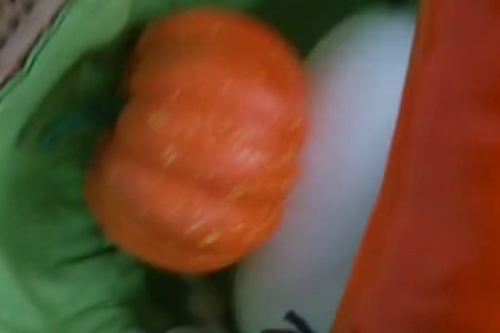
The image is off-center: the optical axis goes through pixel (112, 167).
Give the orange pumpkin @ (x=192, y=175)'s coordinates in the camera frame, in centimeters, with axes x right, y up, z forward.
(2.1, -0.2, 24.4)
